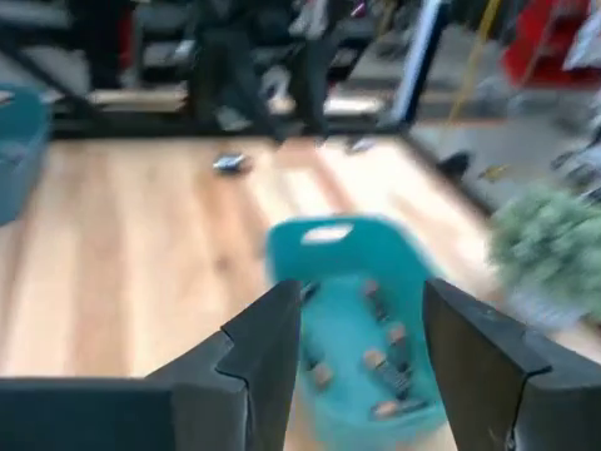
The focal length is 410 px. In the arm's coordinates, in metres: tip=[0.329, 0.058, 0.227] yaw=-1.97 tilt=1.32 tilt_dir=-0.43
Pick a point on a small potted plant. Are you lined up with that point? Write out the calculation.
Small potted plant: pixel (567, 258)
Spot straight below the gripper: below the picture
Offset right in the picture ≈ 0.240 m
Offset up in the picture ≈ 0.215 m
Picture right, in the arm's axes = (cos(yaw), sin(yaw)) = (cos(-1.97), sin(-1.97)) = (-0.389, -0.921)
Picture up, in the arm's axes = (-sin(yaw), cos(yaw)) = (0.921, -0.389)
Move = offset right × picture right + offset up × picture up = 0.240 × (-0.389, -0.921) + 0.215 × (0.921, -0.389) = (0.105, -0.305) m
Goal = tip + move = (0.329, 0.058) + (0.105, -0.305) = (0.434, -0.247) m
Length of the move = √(0.105² + (-0.305)²) = 0.323 m
Lined up (within 0.02 m)? 0.323 ≥ 0.02, so no
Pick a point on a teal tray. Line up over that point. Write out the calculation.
Teal tray: pixel (336, 251)
Spot straight below the gripper: below the picture
Offset right in the picture ≈ 0.030 m
Offset up in the picture ≈ 0.257 m
Picture right, in the arm's axes = (cos(yaw), sin(yaw)) = (cos(-1.97), sin(-1.97)) = (-0.389, -0.921)
Picture up, in the arm's axes = (-sin(yaw), cos(yaw)) = (0.921, -0.389)
Move = offset right × picture right + offset up × picture up = 0.030 × (-0.389, -0.921) + 0.257 × (0.921, -0.389) = (0.225, -0.128) m
Goal = tip + move = (0.329, 0.058) + (0.225, -0.128) = (0.554, -0.070) m
Length of the move = √(0.225² + (-0.128)²) = 0.259 m
Already lined up (within 0.02 m)? 0.259 ≥ 0.02, so no
